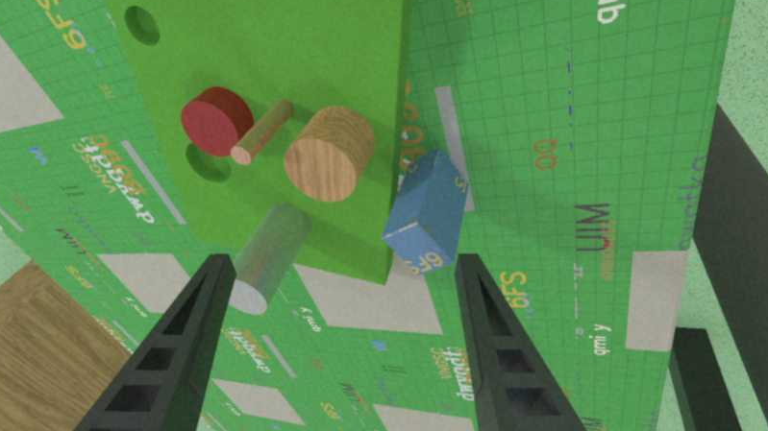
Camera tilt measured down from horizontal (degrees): 46
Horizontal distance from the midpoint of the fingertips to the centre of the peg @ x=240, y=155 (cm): 5
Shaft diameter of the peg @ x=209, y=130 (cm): 3
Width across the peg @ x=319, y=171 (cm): 3
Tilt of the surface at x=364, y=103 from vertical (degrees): 90
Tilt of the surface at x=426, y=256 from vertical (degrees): 90
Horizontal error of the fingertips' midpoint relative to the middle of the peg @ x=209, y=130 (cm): 8
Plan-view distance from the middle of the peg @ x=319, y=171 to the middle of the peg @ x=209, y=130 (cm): 5
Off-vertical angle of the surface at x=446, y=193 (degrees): 0
